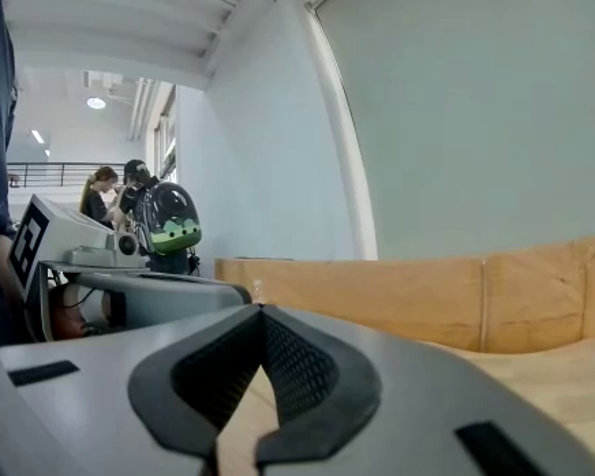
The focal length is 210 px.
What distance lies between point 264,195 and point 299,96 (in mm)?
608

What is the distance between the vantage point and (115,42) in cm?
84.7

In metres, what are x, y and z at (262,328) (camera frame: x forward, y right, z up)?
(0.106, -0.017, -0.048)

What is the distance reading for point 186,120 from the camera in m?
2.069

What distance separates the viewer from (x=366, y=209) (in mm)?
923

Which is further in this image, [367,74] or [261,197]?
[261,197]

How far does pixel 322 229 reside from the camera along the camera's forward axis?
37.79 inches

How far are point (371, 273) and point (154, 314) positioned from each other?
0.766 metres

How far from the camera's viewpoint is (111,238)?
0.126 m

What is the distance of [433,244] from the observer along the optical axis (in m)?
0.791

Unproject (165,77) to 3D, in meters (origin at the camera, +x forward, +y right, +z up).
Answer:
(1.303, -1.185, 1.466)

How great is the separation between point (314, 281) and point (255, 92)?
1236mm

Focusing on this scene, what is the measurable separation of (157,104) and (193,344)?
6.515m

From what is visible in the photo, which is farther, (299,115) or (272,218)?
(272,218)

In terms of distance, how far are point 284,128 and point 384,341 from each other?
115.3cm

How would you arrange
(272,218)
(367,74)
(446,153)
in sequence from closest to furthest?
(446,153) → (367,74) → (272,218)

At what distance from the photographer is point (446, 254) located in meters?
0.760

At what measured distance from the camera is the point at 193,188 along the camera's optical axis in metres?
2.041

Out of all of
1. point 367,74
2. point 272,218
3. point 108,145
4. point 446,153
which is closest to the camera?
point 446,153

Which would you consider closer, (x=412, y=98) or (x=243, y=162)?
(x=412, y=98)

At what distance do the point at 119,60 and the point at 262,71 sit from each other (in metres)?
1.288

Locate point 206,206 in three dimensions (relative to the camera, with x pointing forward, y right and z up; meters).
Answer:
(1.818, -0.860, 0.287)

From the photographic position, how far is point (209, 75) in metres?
1.508
